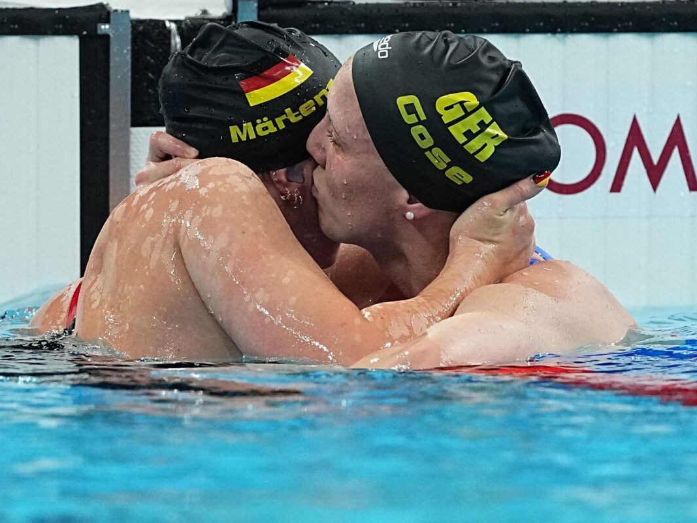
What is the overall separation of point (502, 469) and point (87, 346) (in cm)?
262

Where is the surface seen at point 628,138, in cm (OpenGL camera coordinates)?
(143, 63, -992)

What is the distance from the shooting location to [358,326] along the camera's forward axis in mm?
4664

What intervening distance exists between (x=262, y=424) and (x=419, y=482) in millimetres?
663

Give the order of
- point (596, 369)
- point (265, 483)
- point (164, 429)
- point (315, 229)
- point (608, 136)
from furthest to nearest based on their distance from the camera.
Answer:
point (608, 136), point (315, 229), point (596, 369), point (164, 429), point (265, 483)

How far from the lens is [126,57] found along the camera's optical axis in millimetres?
10436

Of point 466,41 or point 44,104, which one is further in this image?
point 44,104

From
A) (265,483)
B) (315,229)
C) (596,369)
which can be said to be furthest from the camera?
(315,229)

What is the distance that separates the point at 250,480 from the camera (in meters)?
2.68

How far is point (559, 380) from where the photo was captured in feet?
13.8

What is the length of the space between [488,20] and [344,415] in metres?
7.00

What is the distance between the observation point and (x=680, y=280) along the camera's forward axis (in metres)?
10.0

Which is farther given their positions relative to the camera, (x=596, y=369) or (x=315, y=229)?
(x=315, y=229)

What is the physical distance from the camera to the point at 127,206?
5358 millimetres

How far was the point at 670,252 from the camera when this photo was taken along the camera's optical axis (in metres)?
10.0

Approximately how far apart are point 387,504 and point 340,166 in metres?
2.97

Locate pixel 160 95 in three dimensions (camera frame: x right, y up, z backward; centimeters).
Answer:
(-58, 52, -601)

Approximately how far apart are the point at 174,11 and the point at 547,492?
28.1ft

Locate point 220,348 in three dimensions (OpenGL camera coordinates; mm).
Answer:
(-334, -228, -5058)

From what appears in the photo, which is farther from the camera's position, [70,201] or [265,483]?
[70,201]

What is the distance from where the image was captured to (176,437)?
308cm

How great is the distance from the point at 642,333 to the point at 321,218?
1.06m

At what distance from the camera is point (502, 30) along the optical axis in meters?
10.2
